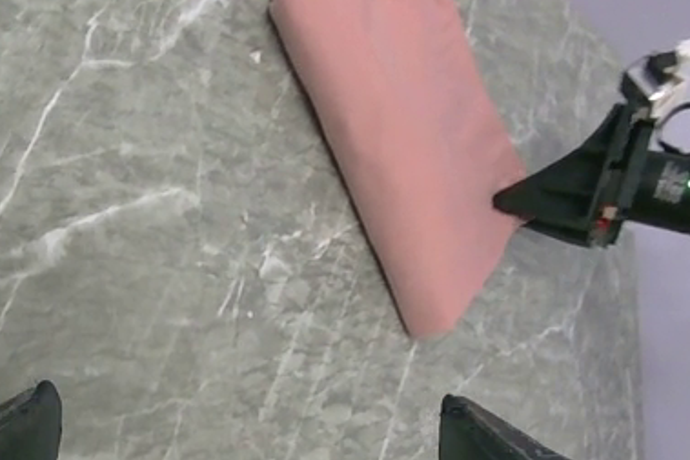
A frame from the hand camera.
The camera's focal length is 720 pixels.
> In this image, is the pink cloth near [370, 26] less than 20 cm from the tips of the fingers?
No
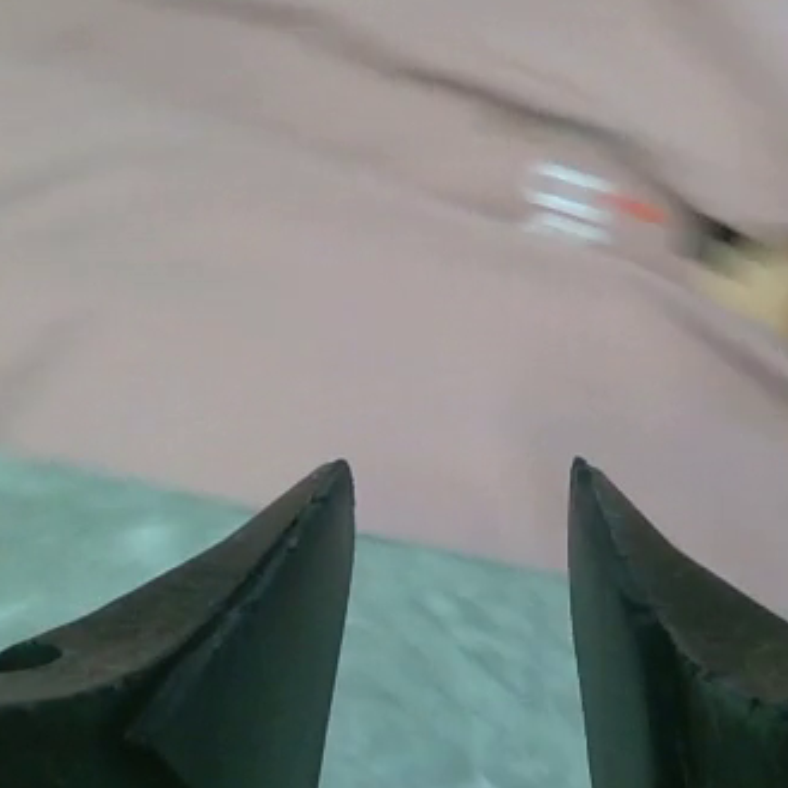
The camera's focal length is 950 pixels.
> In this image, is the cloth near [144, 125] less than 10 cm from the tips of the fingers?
No
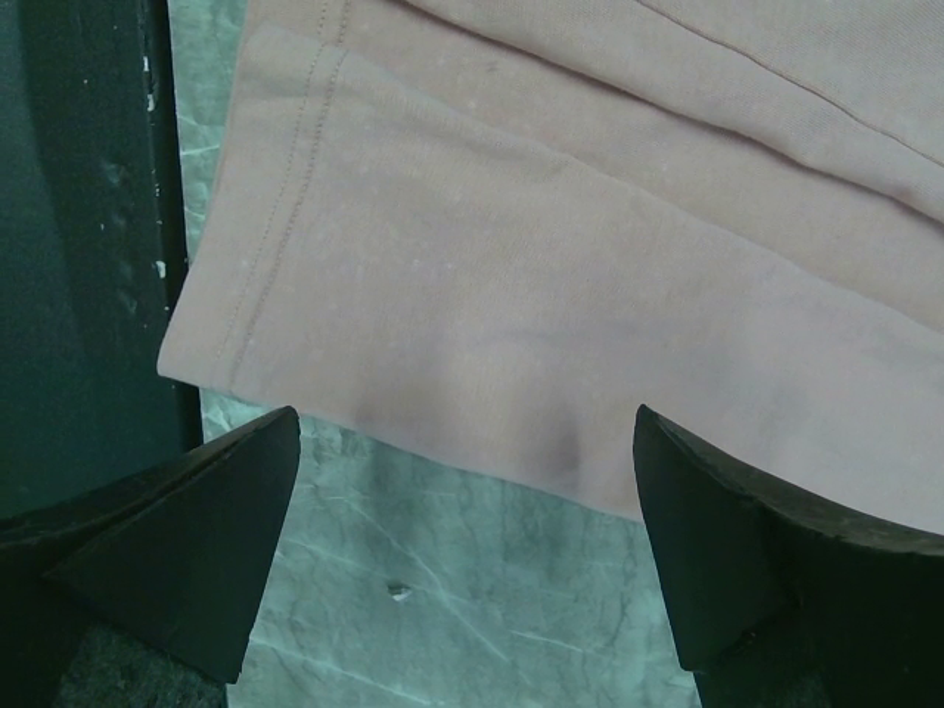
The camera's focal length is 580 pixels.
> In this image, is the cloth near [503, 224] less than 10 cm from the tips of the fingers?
Yes
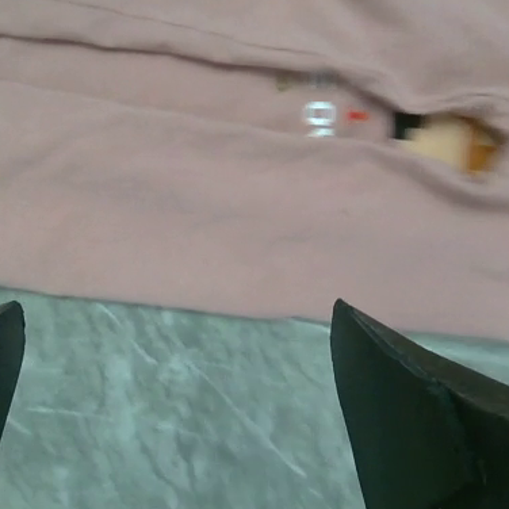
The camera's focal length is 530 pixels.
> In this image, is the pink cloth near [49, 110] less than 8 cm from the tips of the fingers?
No
